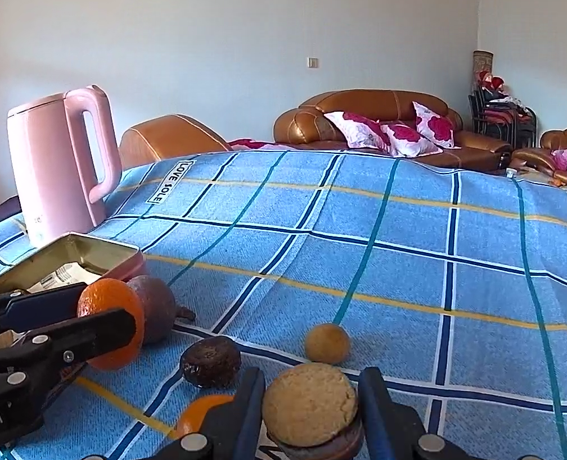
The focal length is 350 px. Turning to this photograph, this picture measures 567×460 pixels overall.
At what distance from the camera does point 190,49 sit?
215.6 centimetres

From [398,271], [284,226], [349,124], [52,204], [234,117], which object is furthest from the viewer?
[234,117]

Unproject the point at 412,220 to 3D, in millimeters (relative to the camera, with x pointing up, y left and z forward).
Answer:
(13, -133, 345)

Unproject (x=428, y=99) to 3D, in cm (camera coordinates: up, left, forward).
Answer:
(133.6, -137.6, 302.7)

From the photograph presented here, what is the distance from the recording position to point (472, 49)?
347.4 cm

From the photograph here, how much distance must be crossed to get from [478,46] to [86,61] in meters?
4.307

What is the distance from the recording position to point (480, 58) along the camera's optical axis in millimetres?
3495

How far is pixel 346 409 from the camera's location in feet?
0.307

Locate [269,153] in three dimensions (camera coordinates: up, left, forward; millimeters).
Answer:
(110, 21, 489)

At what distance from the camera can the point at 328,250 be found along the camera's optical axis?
12.59 inches

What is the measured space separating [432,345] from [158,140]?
127.0cm

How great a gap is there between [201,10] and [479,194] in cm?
247.6

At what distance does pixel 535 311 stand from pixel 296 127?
2.374 m

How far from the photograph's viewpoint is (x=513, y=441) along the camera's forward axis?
0.123 meters

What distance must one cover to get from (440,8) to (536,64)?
1278 mm

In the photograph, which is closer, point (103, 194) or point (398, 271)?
point (398, 271)

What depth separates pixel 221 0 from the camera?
2.110 metres

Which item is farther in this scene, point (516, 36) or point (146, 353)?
point (516, 36)

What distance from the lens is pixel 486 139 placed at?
9.637ft

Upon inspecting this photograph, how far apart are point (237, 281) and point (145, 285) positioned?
0.296ft

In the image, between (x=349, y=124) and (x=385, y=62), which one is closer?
(x=349, y=124)

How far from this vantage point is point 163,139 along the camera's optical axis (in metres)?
1.250

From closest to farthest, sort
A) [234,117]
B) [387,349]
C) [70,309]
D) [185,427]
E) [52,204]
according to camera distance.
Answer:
[185,427]
[70,309]
[387,349]
[52,204]
[234,117]
